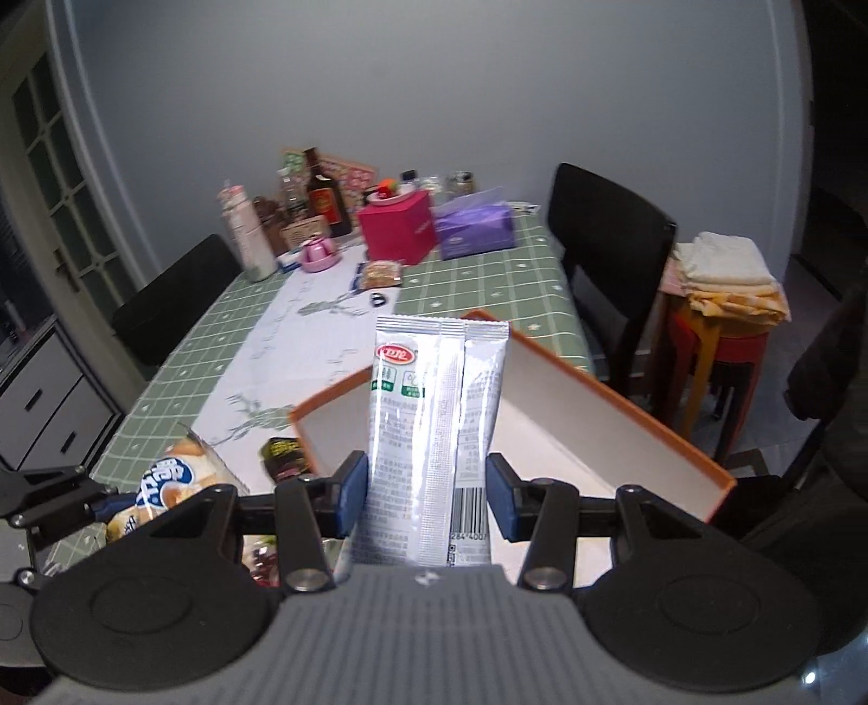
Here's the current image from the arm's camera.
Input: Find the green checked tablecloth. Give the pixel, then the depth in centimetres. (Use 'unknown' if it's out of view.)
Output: 489,288, 65.8 cm
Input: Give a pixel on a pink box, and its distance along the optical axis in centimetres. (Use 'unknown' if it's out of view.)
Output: 399,228, 74.3 cm
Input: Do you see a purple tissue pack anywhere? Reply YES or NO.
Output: YES
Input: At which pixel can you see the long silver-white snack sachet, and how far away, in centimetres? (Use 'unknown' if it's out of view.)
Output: 434,423, 14.6 cm
